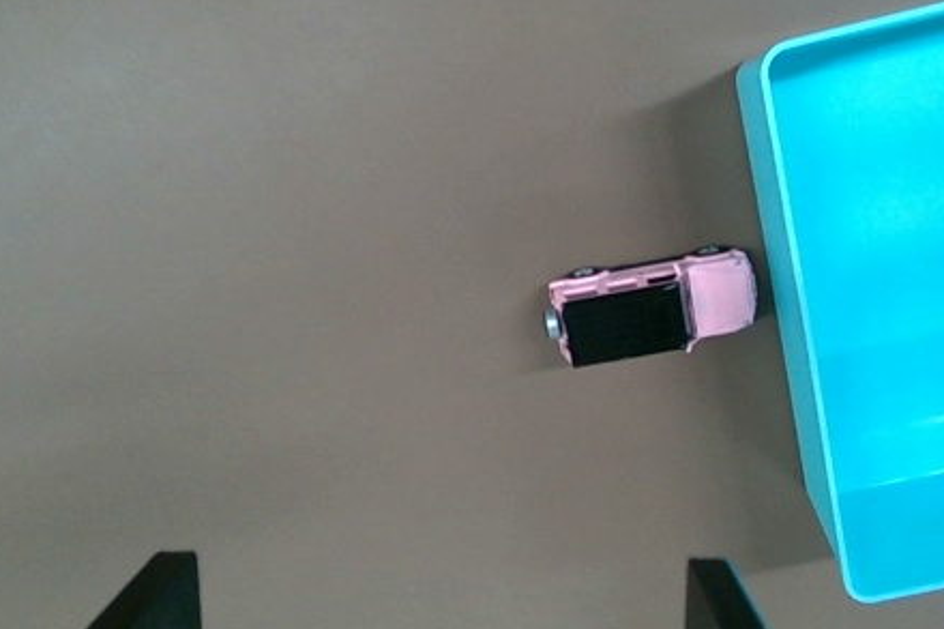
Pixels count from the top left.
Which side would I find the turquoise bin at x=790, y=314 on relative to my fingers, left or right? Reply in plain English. To grasp the turquoise bin at x=790, y=314, the jaws have to slide right.
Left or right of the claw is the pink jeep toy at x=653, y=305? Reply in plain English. With respect to the fingers, the pink jeep toy at x=653, y=305 is located on the right.
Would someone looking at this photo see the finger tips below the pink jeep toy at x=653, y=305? Yes.
